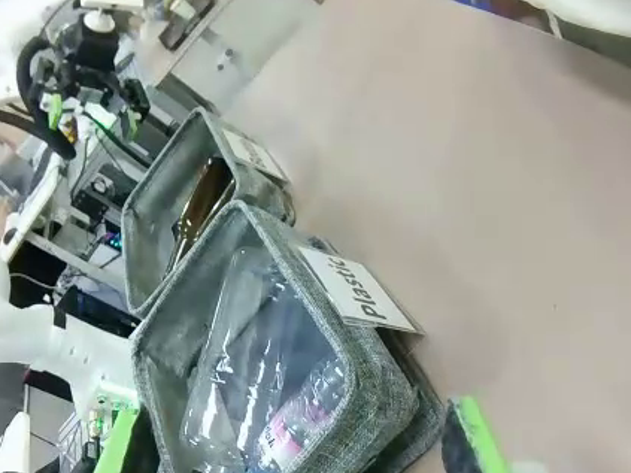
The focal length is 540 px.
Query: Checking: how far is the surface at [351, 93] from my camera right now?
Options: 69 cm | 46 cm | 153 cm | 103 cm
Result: 69 cm
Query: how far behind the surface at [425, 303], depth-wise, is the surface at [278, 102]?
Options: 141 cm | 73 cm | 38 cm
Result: 38 cm
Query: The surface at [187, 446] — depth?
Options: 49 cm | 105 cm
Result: 49 cm
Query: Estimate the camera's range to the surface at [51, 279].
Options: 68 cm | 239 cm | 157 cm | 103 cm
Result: 239 cm
